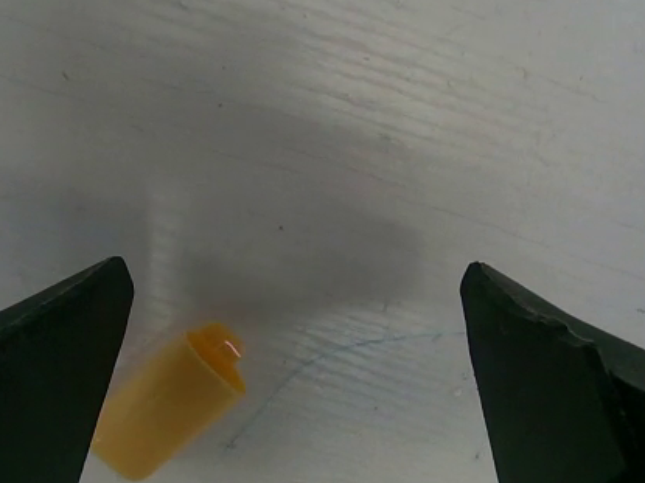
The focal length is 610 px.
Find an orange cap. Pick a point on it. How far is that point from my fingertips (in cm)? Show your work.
Where the fingertips would meet: at (294, 276), depth ≈ 14.9 cm
Orange cap: at (190, 384), depth ≈ 15.7 cm
Forward = object depth - fingertip depth = 15.7 - 14.9 = 0.8 cm
Right of the fingertips ≈ -2.7 cm
Down from the fingertips ≈ 2.9 cm
Straight-line distance = √(forward² + right² + down²) = √(0.8² + (-2.7)² + 2.9²) = 4.0 cm
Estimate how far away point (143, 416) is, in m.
0.16
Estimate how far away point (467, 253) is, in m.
0.18
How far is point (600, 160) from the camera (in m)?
0.18
